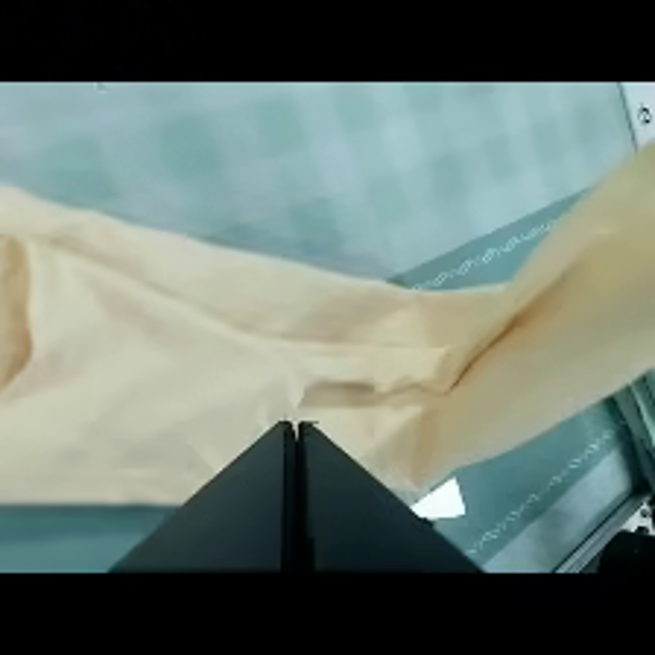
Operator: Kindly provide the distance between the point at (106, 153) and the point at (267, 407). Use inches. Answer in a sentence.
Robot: A string stretched from the point at (106, 153) to the point at (267, 407) would measure 7.5 in.
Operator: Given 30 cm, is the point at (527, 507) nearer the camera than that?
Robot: No.
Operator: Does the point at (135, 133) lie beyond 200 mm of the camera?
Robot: Yes.
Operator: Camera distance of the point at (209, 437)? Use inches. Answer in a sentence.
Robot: The distance between the lens and the point at (209, 437) is 17.7 in.
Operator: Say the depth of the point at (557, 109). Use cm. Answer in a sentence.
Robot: The point at (557, 109) appears at a camera distance of 68.4 cm.
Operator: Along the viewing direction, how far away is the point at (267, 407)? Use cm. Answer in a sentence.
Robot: The range from the camera to the point at (267, 407) is 47.6 cm.
